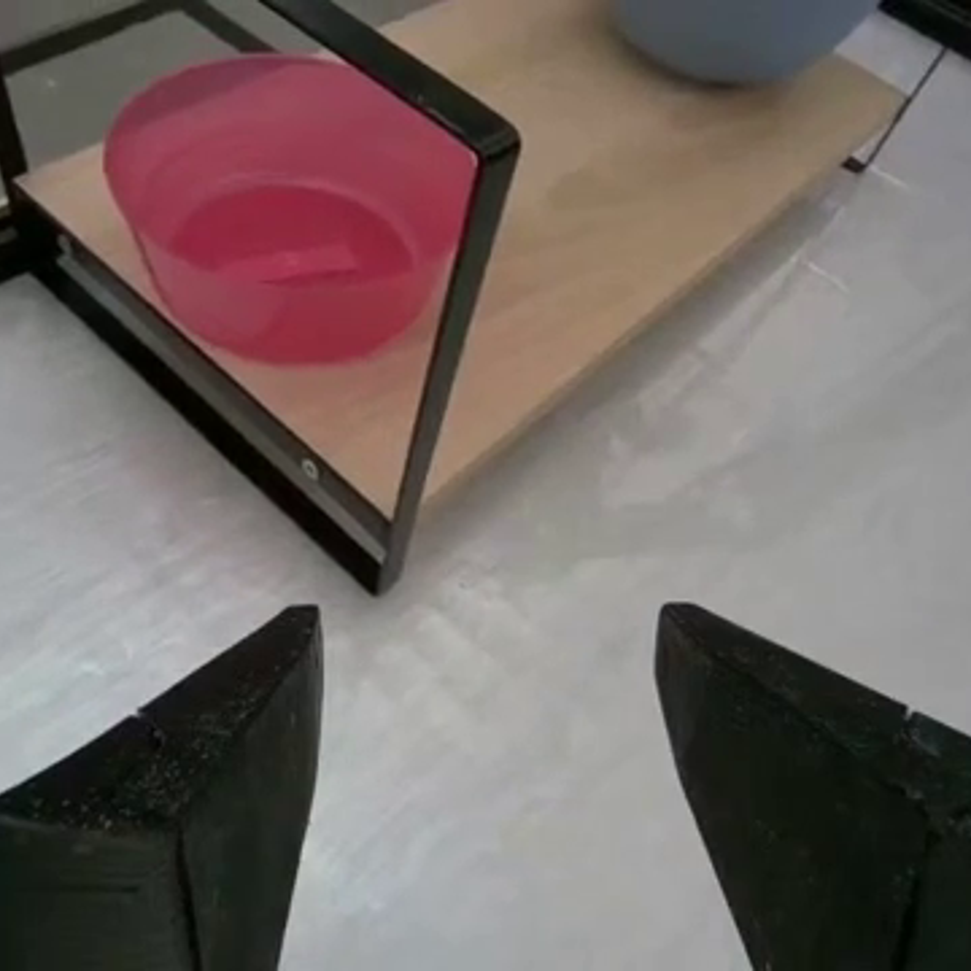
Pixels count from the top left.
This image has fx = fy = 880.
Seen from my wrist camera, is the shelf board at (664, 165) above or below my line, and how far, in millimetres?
60 up

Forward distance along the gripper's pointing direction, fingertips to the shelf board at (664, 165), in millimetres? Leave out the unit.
319

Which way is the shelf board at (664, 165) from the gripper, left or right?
right

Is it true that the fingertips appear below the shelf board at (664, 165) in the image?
yes

